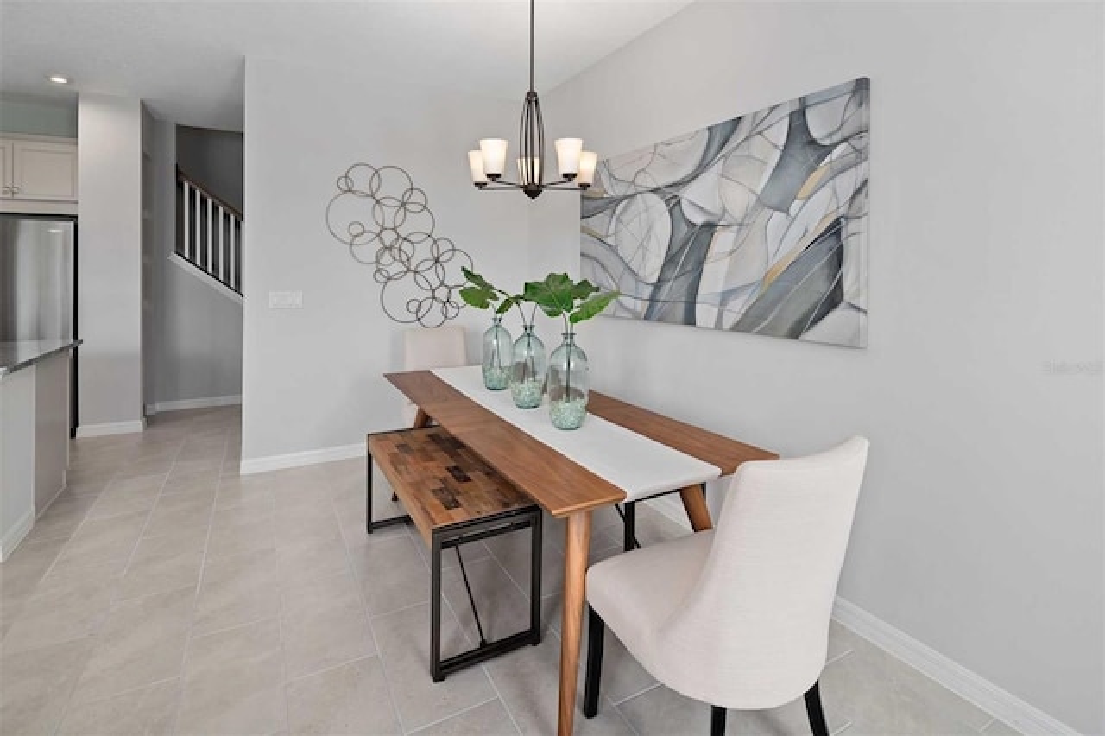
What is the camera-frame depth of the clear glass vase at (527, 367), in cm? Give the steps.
Edges: (532, 325), (525, 409)
Physical span across the line of sight ~ 35.8 cm
Span in pixels = sqrt((532 - 525)**2 + (409 - 325)**2) = 84 px
Focal length ~ 560 px
Depth = focal length * physical span / span in pixels = 560 * 35.8 / 84 = 238.7 cm
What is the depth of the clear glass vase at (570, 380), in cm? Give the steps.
Edges: (568, 330), (568, 430)
Physical span across the line of sight ~ 36.8 cm
Span in pixels = 430 - 330 = 100 px
Depth = focal length * physical span / span in pixels = 560 * 36.8 / 100 = 206.1 cm
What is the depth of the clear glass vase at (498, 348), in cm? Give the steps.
Edges: (500, 315), (494, 391)
Physical span across the line of sight ~ 36.8 cm
Span in pixels = sqrt((500 - 494)**2 + (391 - 315)**2) = 76 px
Depth = focal length * physical span / span in pixels = 560 * 36.8 / 76 = 271.2 cm
